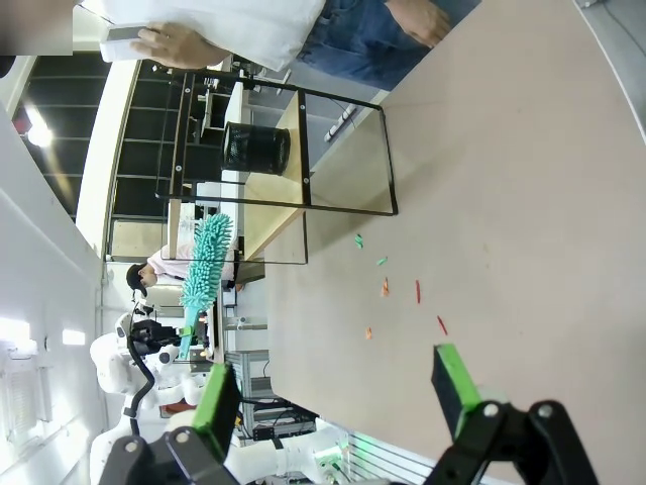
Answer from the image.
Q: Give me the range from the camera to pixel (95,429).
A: Estimated at 406 cm.
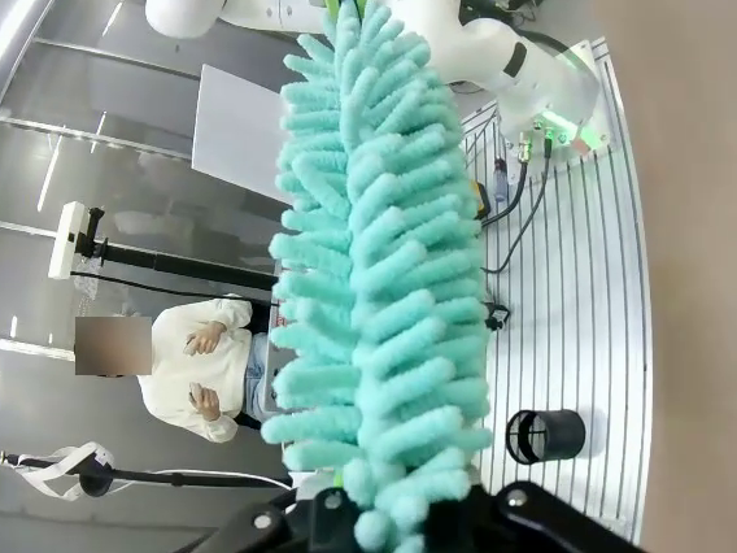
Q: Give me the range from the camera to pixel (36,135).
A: Estimated at 225 cm.
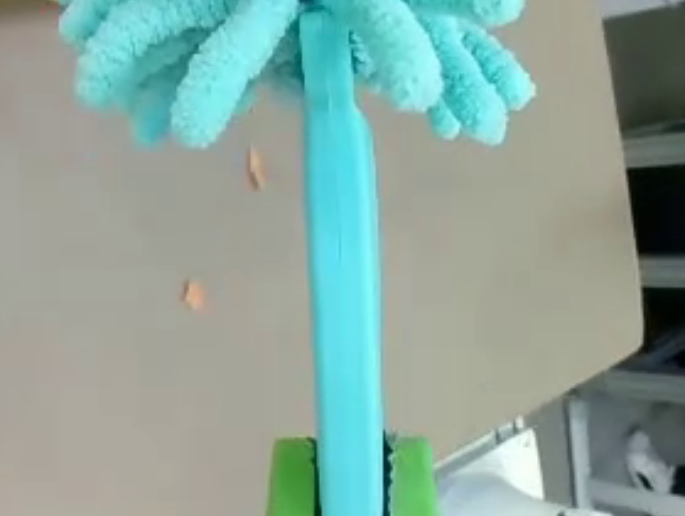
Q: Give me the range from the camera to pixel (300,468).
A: Estimated at 13 cm.
